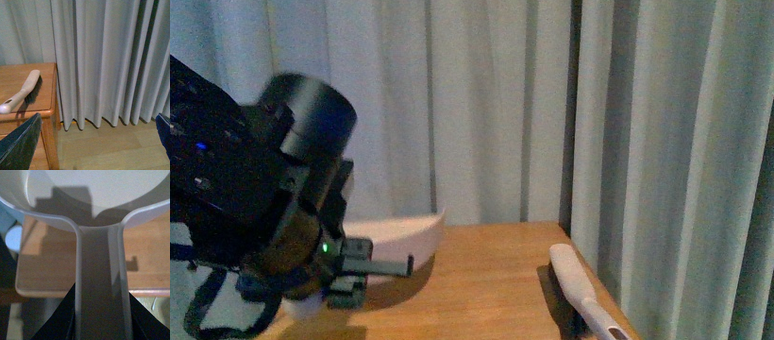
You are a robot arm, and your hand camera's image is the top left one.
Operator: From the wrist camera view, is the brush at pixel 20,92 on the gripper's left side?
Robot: Yes
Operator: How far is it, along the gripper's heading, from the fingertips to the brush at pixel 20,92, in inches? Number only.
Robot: 9.5
